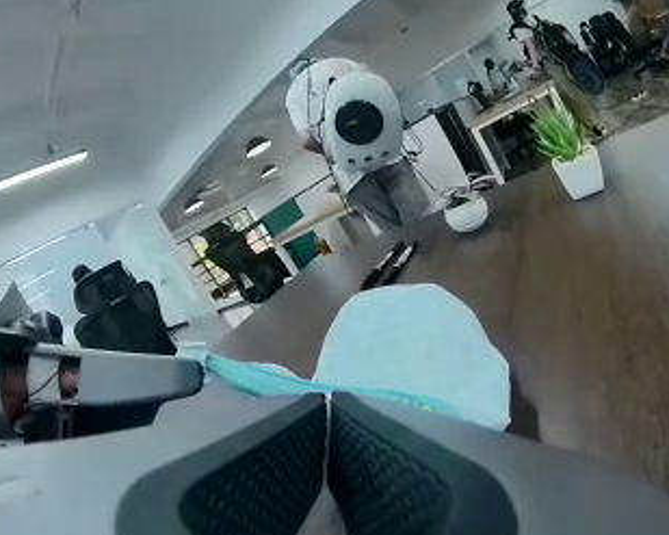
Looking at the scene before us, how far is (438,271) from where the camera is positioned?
0.40m

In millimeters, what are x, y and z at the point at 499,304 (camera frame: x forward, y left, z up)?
(268, -143, -34)

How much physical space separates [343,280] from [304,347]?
20.1 cm

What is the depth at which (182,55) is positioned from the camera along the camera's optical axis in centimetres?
315.8

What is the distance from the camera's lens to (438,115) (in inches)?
92.90

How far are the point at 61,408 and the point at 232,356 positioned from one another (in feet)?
1.36

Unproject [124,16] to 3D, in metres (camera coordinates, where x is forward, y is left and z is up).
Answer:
(2.415, 2.182, 2.530)

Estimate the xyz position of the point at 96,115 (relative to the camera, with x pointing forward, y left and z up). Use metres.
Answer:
(3.700, 3.403, 2.079)

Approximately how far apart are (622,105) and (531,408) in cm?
447.9

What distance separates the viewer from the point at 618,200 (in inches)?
10.70

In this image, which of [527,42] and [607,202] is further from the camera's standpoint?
[527,42]

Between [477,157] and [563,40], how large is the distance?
1.42 metres

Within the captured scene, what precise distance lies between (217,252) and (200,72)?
2194 millimetres

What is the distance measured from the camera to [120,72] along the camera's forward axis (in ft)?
10.51

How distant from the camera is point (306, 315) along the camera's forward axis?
1.775 feet

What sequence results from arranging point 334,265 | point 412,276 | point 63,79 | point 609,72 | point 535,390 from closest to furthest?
point 535,390 < point 412,276 < point 334,265 < point 63,79 < point 609,72

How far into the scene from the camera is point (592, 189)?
0.31m

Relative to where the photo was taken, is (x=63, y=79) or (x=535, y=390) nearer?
(x=535, y=390)

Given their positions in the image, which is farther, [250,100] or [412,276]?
[250,100]

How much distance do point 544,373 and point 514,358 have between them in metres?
0.03

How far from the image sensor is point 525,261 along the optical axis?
299 millimetres

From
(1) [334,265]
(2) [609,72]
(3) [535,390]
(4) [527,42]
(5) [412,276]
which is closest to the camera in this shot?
(3) [535,390]

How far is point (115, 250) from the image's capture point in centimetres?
443.2
